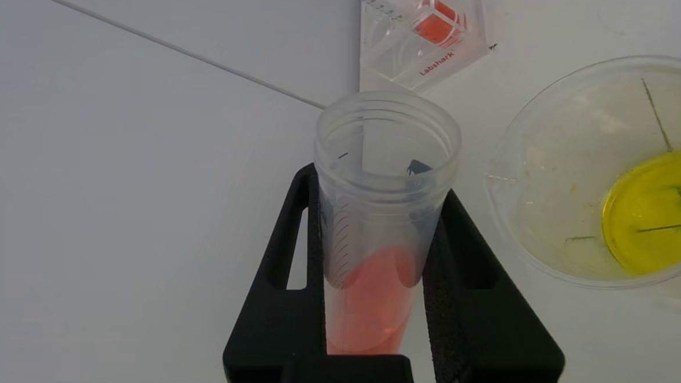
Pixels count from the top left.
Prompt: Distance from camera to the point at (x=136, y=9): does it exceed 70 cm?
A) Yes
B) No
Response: B)

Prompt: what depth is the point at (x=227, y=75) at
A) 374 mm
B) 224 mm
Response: A)

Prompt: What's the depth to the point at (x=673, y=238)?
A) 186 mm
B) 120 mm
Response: A)

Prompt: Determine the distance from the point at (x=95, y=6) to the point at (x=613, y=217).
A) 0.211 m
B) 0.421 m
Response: B)

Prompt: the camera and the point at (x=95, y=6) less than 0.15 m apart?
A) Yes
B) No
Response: B)

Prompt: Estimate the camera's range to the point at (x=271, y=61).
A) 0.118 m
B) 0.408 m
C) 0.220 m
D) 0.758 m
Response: B)

